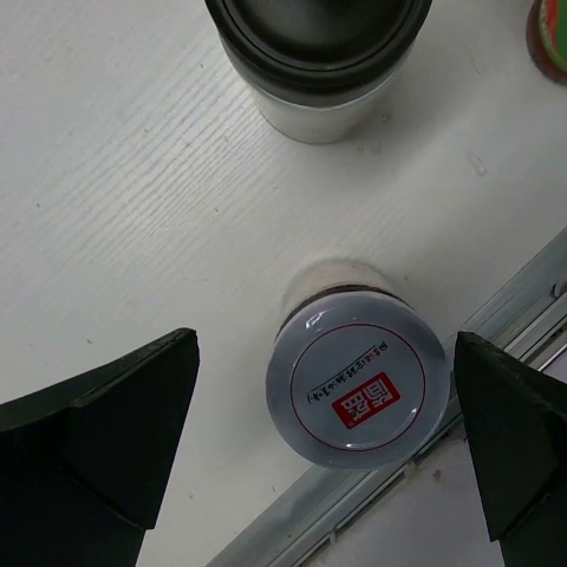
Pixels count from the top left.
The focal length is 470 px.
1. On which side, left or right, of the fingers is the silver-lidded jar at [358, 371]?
right
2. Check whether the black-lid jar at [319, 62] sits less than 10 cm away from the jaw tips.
yes
